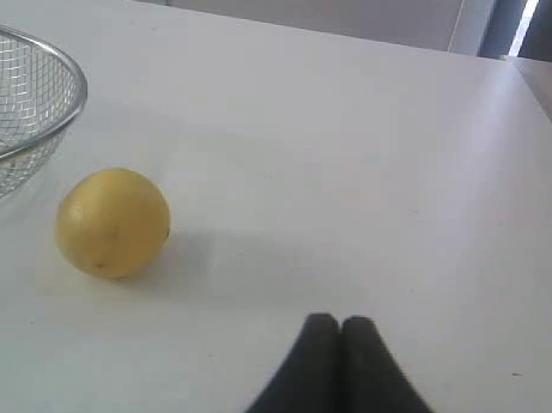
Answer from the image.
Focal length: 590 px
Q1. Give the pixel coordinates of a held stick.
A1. This photo doesn't show any held stick.

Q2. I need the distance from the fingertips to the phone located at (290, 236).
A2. This image doesn't seem to have a phone in it.

